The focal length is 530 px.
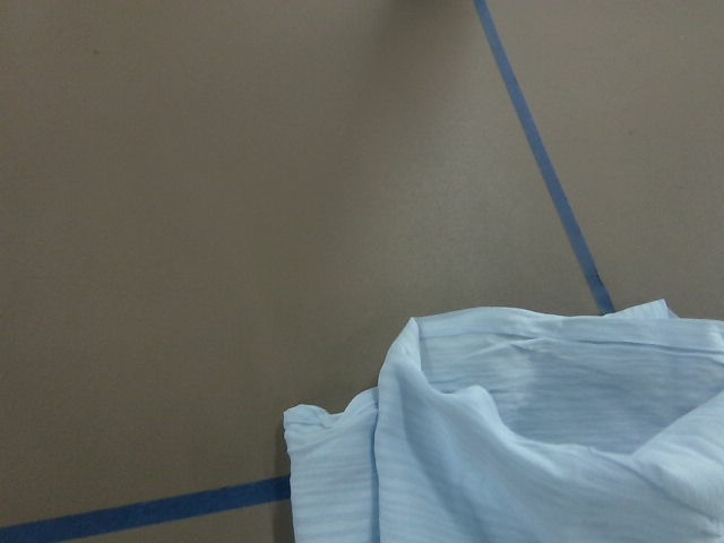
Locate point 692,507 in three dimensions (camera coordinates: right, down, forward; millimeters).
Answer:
(124, 88, 197)

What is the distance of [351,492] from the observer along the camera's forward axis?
22.0 cm

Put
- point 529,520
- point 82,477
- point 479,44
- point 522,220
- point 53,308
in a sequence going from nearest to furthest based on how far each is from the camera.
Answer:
point 529,520
point 82,477
point 53,308
point 522,220
point 479,44

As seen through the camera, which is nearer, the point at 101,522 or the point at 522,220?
the point at 101,522

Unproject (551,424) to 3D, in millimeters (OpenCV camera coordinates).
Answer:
(95, 75, 264)

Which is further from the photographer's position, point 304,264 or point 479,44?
point 479,44

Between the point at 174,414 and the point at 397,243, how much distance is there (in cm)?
14.9

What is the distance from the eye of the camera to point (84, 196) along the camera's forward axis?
29.4 cm

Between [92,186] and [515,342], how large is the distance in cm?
24.7

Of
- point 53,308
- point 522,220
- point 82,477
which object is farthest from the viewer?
point 522,220

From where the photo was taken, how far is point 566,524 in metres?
0.206

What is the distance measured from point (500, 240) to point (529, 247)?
1.8cm

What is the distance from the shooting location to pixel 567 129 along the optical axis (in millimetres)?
358

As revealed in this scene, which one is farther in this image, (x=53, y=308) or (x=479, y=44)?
(x=479, y=44)

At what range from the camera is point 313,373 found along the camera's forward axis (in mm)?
266

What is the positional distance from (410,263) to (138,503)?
18.0cm

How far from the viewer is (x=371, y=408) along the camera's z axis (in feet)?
0.763

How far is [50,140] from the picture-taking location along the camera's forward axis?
307 millimetres

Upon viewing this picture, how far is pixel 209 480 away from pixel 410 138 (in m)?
0.230

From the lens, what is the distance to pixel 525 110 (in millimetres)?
361

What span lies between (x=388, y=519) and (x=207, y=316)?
0.133 meters

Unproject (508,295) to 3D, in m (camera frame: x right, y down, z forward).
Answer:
(0.083, 0.012, 0.299)

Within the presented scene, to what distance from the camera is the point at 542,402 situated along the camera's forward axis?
0.874 feet
